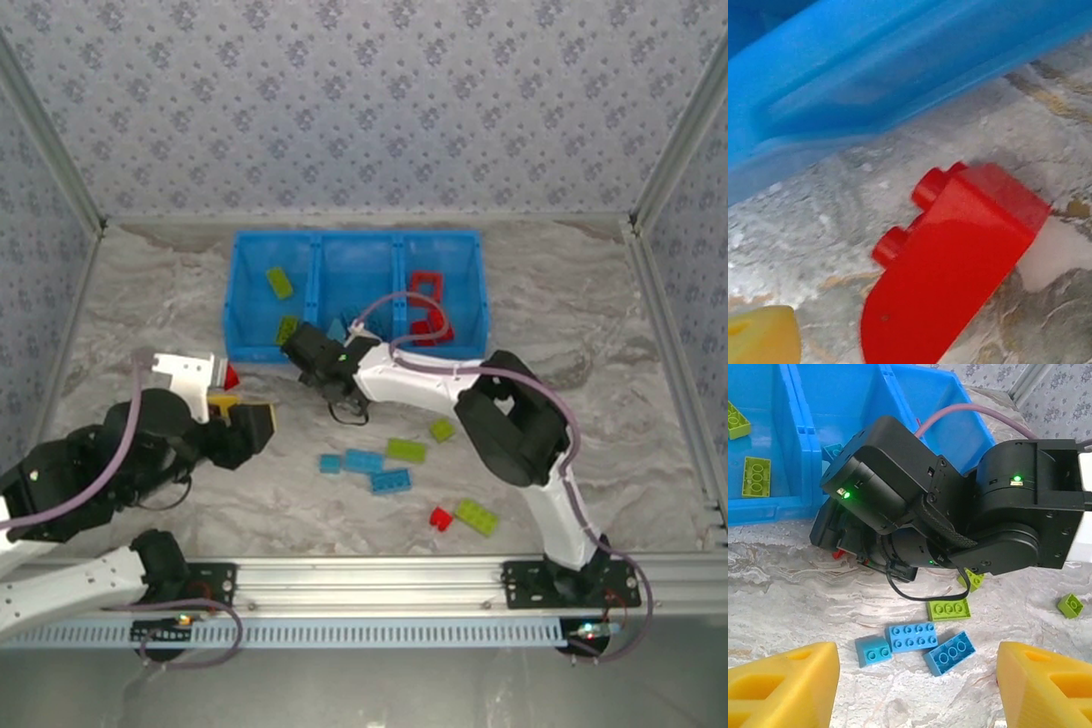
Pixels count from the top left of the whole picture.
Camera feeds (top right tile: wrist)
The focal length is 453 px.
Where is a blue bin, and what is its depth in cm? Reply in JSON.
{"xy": [963, 27], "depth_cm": 6.3}
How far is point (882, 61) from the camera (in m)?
0.063
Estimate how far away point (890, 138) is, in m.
0.122
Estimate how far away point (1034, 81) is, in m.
0.109
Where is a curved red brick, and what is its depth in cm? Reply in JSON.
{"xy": [953, 274], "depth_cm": 8.4}
